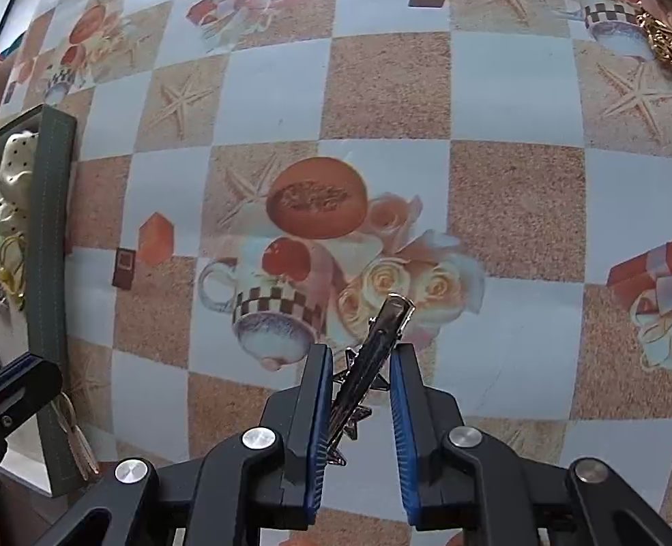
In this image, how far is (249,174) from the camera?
219 mm

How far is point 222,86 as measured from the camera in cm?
22.9

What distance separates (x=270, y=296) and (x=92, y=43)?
11.17 inches

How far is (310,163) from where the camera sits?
20.8 centimetres

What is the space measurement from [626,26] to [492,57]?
0.281 feet

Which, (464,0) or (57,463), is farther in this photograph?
(57,463)

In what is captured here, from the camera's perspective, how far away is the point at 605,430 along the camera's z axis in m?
0.158

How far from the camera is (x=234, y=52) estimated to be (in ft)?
0.750

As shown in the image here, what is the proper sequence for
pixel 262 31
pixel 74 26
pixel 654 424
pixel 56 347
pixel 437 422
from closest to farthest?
pixel 437 422 → pixel 654 424 → pixel 262 31 → pixel 56 347 → pixel 74 26

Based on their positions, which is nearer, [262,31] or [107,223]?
[262,31]

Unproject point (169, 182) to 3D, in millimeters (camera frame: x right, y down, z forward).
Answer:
(-101, -54, 236)

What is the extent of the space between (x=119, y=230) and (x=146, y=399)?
4.28 inches

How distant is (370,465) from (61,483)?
225 millimetres

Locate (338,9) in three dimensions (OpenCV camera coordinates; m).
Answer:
(0.000, -0.152, 0.209)

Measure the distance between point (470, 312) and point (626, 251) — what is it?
0.081m

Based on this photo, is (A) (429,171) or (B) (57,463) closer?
(A) (429,171)

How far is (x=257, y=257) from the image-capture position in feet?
0.704

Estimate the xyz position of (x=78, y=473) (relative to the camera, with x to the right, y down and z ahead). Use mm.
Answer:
(-194, 152, 246)

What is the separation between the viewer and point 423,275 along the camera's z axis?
0.189m

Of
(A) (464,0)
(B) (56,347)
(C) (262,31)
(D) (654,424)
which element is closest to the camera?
(D) (654,424)

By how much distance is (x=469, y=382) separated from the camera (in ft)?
0.588

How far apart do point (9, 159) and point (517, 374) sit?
342mm

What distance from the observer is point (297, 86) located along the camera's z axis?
0.213 m
